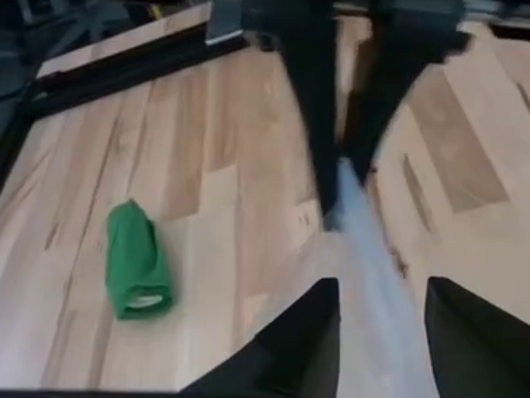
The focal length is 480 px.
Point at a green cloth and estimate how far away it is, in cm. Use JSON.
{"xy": [136, 263], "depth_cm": 38.6}
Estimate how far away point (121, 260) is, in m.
0.388
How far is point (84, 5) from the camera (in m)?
2.869
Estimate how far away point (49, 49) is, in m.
3.004
